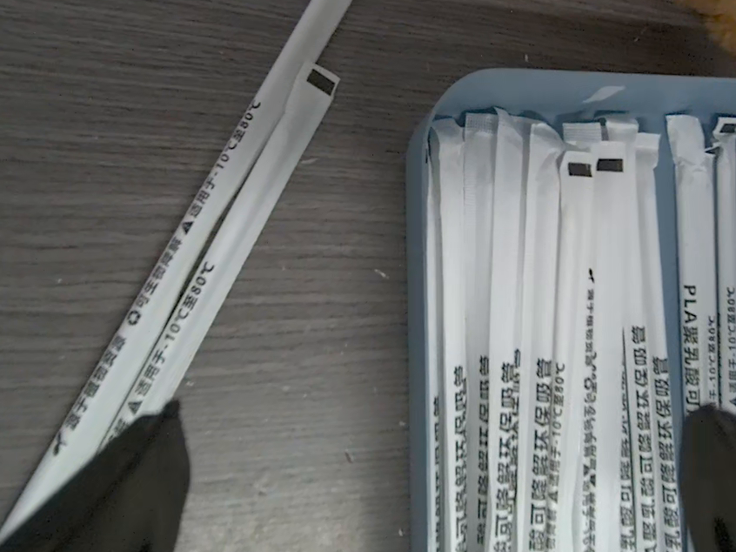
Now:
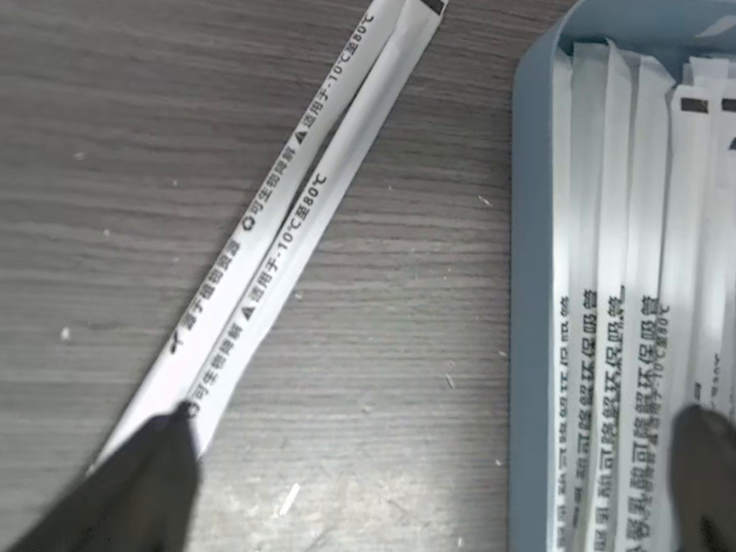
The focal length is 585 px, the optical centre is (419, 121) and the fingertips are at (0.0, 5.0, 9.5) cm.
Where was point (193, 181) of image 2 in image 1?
[77, 278]
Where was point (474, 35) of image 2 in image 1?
[366, 111]
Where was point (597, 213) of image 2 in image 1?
[489, 280]
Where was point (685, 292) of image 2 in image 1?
[580, 350]
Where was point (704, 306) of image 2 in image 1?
[599, 363]
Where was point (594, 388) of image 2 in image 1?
[489, 454]
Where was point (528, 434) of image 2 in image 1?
[423, 505]
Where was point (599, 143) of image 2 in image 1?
[490, 211]
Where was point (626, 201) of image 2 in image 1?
[519, 266]
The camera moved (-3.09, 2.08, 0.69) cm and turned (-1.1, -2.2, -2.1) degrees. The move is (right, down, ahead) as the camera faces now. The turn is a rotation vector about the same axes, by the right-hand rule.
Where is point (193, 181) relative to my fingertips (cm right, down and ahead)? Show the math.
Same point in image 1: (77, 278)
Lens distortion: small
Without the rotation = (77, 278) rotated by (1.1, 2.2, 2.1) degrees = (103, 251)
Disparity in x = 103 − 193 = -90 px
Pixels from centre = 103 − 419 = -316 px
Depth = (focal length × move right − pixels from centre × move ahead) / disparity = (585 × (-3.09) − (-316) × 0.69) / (-90) = (-1807.65 − (-218.04)) / (-90) = -1589.61 / (-90) = 17.7 cm
Right of the camera = (x − centre x) × depth / focal length = (193 − 419) × 17.7 / 585 = -6.8 cm
Down from the camera = (y − centre y) × depth / focal length = (181 − 121) × 17.7 / 585 = 1.8 cm
Offset = (right, down, depth) − fingertips = (-6.8, 1.8, 17.7) − (0.0, 5.0, 9.5) = (-6.8, -3.2, 8.2) cm
Between the fingers? no
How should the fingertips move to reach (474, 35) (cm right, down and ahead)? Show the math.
Same point in image 1: (366, 111)
Lens distortion: small
Without the rotation = (366, 111) rotated by (1.1, 2.2, 2.1) degrees = (389, 98)
Disparity in x = 389 − 474 = -85 px
Pixels from centre = 389 − 419 = -30 px
Depth = (focal length × move right − pixels from centre × move ahead) / disparity = (585 × (-3.09) − (-30) × 0.69) / (-85) = (-1807.65 − (-20.7)) / (-85) = -1786.95 / (-85) = 21.0 cm
Right of the camera ≈ 2.0 cm
Down from the camera ≈ -2.9 cm
Offset = (right, down, depth) − fingertips = (2.0, -2.9, 21.0) − (0.0, 5.0, 9.5) = (2.0, -7.9, 11.5) cm
Between the fingers? no
